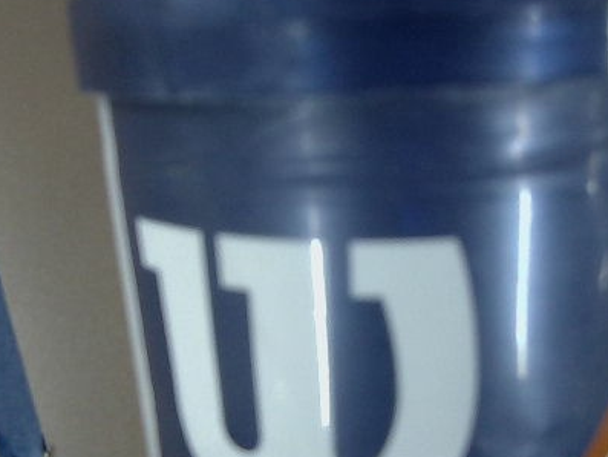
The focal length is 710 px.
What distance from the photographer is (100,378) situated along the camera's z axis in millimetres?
149

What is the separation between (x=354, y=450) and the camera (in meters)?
0.11

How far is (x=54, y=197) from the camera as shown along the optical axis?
139mm

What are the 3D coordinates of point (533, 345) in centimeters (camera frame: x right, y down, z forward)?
(3.9, 2.0, 11.8)

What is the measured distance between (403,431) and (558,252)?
40 mm

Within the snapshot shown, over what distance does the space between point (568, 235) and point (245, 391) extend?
0.06 m

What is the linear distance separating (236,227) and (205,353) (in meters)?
0.02

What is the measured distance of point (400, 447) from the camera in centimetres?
11.4

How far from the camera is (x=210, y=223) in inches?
4.74

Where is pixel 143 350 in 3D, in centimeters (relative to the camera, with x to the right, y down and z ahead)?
(-3.1, 2.3, 13.7)

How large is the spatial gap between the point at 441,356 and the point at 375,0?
0.06m

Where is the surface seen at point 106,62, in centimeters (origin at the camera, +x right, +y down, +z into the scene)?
(-3.4, -2.9, 12.7)

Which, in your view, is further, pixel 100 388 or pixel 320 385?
pixel 100 388

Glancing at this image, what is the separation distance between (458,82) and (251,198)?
0.126 ft

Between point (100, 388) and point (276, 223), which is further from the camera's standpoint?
point (100, 388)

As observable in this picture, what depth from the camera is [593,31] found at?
0.12 metres

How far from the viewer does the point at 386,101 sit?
11.3 cm

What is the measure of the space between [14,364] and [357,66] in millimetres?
93

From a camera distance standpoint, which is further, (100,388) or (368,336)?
(100,388)

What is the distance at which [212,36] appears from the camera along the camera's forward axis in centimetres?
11.8

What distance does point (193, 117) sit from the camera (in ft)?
0.39
